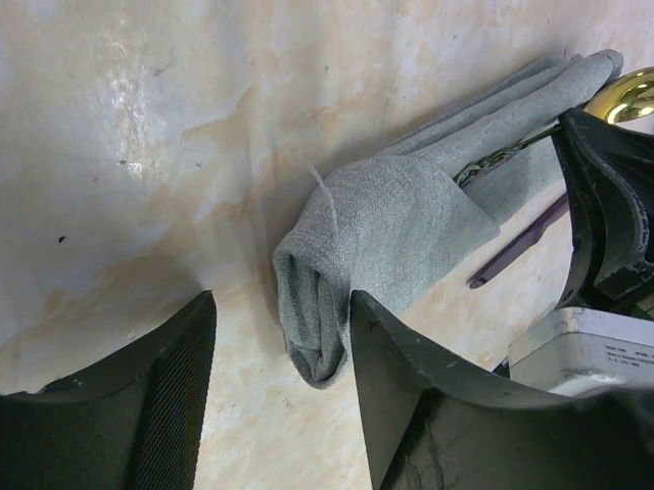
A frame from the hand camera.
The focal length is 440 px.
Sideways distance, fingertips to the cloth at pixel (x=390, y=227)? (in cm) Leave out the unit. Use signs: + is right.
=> 4
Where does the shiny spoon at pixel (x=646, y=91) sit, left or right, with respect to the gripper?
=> right
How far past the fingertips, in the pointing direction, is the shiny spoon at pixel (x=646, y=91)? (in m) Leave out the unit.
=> 0.16
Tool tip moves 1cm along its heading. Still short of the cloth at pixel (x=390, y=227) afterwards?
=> yes
